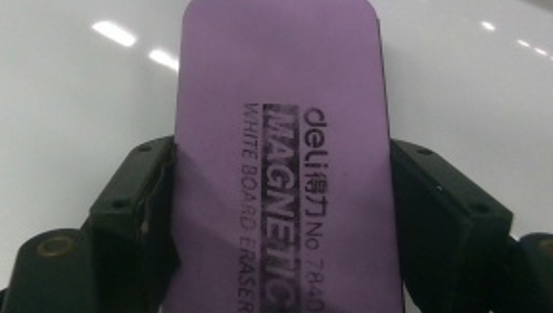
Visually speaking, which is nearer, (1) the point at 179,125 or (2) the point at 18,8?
(1) the point at 179,125

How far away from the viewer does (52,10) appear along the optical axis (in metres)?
0.133

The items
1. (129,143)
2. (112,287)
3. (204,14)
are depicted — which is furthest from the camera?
(129,143)

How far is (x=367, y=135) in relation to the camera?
0.088m

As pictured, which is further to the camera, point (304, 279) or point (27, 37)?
point (27, 37)

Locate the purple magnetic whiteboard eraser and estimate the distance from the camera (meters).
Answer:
[283,198], 0.084 meters

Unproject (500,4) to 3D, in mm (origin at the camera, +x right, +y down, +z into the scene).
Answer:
(76, -52, 148)

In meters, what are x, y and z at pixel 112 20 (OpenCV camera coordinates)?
(-0.055, -0.046, 0.134)

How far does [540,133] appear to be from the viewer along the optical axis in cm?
13.6

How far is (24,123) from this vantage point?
12.2 centimetres

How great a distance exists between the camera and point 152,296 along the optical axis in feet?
0.236

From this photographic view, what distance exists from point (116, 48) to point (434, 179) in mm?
105

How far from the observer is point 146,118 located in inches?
4.95

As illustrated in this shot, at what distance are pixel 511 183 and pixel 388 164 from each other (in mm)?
65

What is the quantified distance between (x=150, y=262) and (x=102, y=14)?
99 mm

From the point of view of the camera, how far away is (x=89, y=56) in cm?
13.0

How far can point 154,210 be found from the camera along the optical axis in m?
0.072

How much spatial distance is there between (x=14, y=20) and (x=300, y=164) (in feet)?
0.372
